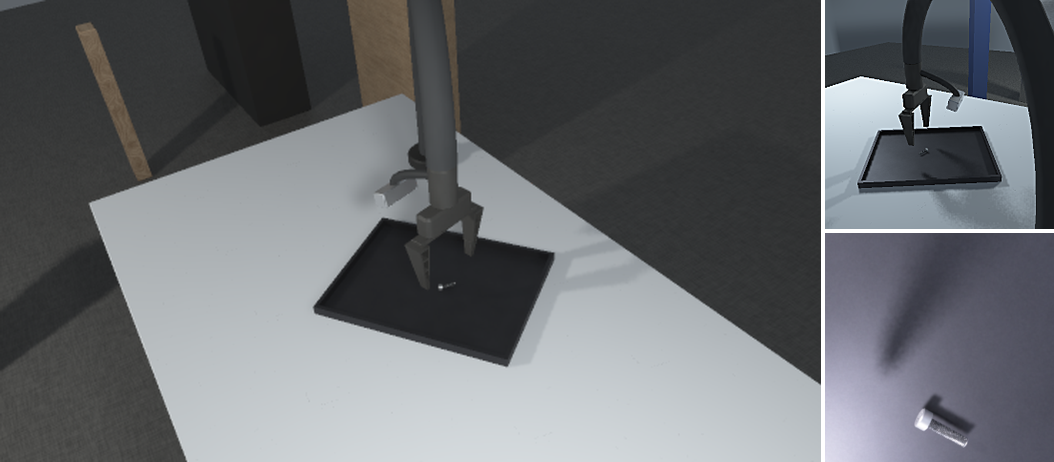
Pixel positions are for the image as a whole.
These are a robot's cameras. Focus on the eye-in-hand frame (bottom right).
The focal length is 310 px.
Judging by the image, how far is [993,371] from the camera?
0.489ft

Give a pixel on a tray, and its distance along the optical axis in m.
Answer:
(943,326), 0.143 m

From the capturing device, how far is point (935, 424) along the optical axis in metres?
0.150

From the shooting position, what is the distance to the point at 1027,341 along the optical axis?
145 millimetres

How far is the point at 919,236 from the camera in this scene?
0.132 meters

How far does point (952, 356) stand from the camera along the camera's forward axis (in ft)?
0.481

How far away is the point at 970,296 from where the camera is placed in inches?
5.47

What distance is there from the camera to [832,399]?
15.2 centimetres

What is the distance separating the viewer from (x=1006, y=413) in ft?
0.509

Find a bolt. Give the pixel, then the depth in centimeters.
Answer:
[938, 426], 15.0 centimeters
